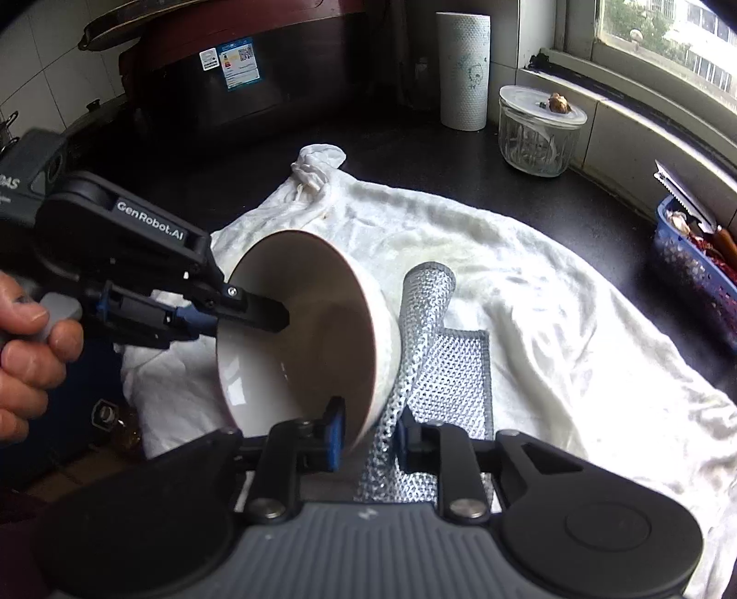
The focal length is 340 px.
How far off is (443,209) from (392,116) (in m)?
0.285

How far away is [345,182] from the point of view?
0.332 metres

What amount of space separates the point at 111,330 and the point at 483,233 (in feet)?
0.923

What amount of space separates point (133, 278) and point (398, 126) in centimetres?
43.3

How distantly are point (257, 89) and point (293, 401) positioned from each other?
0.415 meters

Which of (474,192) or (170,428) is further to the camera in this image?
(474,192)

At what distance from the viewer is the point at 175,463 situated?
0.063 meters

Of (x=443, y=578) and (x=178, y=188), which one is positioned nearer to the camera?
(x=443, y=578)

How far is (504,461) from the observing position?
7.5 cm

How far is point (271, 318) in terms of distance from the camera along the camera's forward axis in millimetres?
151

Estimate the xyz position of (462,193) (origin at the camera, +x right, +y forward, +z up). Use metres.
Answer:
(0.097, 0.324, 0.135)

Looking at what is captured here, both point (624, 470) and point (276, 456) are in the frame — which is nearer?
point (276, 456)

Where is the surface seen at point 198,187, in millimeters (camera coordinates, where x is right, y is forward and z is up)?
(-227, 395, 186)

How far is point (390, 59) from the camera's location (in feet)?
1.471

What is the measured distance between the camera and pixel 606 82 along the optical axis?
0.889 ft

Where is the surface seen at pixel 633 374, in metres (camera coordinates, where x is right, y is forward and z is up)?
(0.185, 0.185, -0.034)

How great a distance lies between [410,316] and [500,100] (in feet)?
1.031

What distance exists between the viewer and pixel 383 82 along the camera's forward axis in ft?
1.597

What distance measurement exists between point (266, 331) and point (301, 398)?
0.120ft

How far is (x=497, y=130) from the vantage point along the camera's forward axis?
0.420m

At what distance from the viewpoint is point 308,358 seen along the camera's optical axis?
0.156 meters

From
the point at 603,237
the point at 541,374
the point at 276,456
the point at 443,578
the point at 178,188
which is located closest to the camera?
the point at 443,578

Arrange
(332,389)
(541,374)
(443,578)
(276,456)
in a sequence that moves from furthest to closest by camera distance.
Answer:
(541,374)
(332,389)
(276,456)
(443,578)
